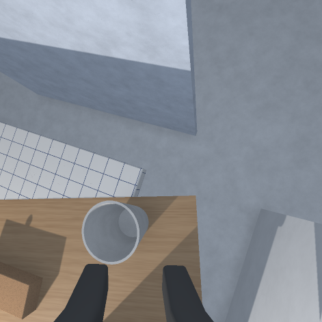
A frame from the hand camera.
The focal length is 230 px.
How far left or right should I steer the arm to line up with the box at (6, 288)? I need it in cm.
22.7 left
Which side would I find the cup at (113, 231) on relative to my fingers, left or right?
left
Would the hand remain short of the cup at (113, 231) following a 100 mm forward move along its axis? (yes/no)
Yes.
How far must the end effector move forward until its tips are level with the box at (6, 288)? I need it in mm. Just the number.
259
